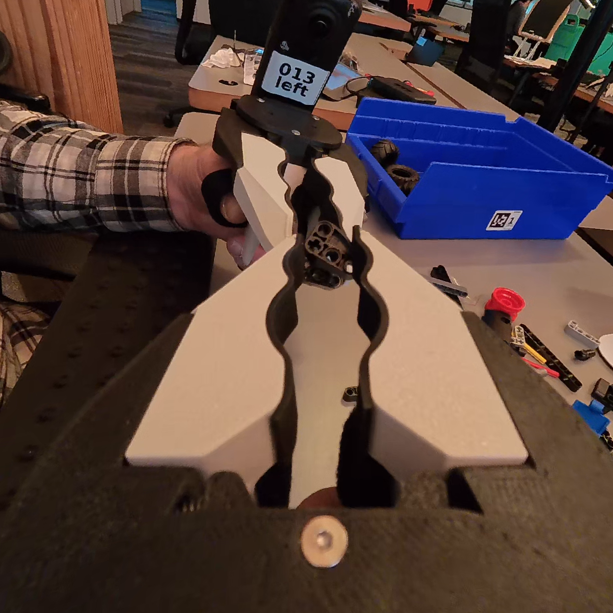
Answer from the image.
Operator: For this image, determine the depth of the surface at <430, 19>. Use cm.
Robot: ~389.9 centimeters.
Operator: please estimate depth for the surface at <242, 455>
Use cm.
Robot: ~7.0 centimeters.
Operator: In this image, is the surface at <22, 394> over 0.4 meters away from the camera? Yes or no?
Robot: No.
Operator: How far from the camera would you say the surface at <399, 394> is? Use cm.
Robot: ~7.5 centimeters.
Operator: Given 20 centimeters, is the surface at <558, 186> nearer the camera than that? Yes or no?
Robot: No.
